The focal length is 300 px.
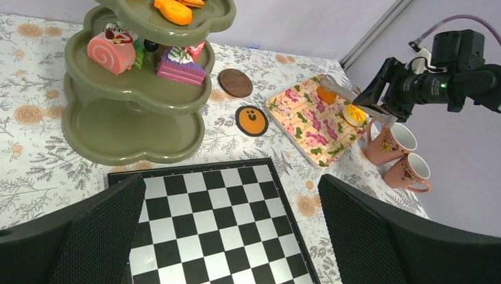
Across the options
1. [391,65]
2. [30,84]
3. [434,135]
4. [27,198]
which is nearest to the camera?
[27,198]

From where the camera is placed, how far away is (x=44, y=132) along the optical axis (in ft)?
1.502

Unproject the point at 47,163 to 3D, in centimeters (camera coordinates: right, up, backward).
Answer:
(-31.2, -3.3, -43.6)

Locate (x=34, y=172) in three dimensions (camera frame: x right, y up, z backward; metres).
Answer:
(-0.322, -0.045, -0.422)

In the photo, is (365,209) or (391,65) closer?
(365,209)

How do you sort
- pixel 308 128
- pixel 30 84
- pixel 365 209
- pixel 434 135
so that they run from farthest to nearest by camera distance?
1. pixel 434 135
2. pixel 308 128
3. pixel 30 84
4. pixel 365 209

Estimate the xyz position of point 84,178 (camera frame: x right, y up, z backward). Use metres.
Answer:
(-0.261, -0.058, -0.449)

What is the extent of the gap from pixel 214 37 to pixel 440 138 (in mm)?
663

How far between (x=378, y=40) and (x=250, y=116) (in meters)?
0.545

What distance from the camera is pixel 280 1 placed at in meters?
0.730

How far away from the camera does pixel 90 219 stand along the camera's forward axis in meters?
0.088

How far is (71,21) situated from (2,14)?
11.6 cm

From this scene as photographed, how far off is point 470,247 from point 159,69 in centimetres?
44.2

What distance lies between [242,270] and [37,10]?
24.63 inches

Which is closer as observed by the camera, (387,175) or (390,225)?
(390,225)

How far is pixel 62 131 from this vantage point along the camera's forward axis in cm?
46.6

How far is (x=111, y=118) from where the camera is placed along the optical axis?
517mm

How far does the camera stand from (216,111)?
64.7 cm

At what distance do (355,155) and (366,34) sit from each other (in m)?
0.426

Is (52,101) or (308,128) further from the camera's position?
(308,128)

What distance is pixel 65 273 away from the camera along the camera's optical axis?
75mm

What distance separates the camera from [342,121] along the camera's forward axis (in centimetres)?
81.9

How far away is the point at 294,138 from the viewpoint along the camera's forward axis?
2.278 ft
